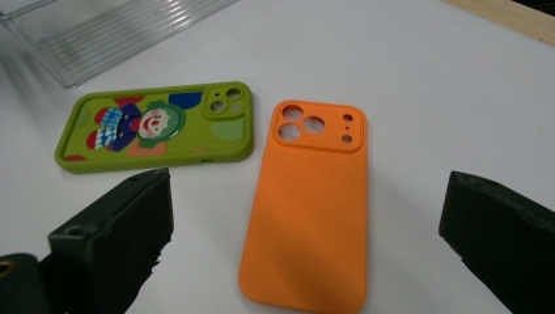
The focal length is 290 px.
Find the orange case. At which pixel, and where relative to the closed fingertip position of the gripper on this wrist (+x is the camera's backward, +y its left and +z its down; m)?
(313,207), offset (-0.075, -0.015, 0.027)

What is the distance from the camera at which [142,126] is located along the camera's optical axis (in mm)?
228

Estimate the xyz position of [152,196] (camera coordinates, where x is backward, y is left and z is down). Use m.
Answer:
(-0.069, 0.030, 0.010)

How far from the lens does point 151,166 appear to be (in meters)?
0.22

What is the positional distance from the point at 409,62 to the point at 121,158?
26.4 cm

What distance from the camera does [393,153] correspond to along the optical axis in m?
0.22

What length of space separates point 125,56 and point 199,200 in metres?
0.19

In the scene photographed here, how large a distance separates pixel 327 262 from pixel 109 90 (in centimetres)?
24.8

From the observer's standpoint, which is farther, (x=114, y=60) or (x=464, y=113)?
(x=114, y=60)

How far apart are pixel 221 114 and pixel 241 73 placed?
0.205 ft

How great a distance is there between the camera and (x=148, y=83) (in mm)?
271

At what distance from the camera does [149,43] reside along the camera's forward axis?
0.30 m

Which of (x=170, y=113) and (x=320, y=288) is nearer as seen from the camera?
(x=320, y=288)

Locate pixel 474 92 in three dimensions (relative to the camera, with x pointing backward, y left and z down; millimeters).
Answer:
(-244, -171, -56)

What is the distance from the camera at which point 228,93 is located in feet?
0.80

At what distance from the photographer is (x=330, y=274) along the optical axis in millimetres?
166

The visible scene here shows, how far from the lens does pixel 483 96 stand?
0.24 m

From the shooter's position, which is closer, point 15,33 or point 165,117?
point 165,117
